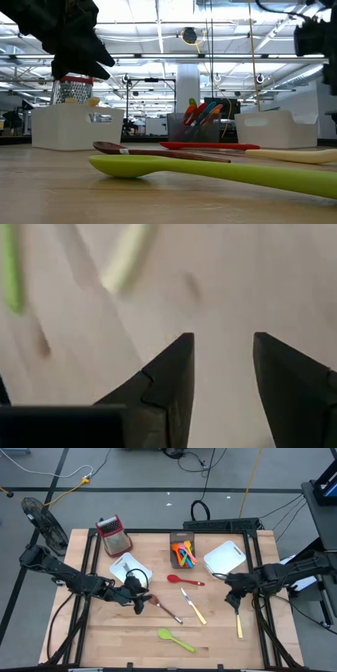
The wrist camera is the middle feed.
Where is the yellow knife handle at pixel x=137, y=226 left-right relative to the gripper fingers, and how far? left 56 mm
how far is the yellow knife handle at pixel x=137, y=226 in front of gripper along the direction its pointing 152 mm
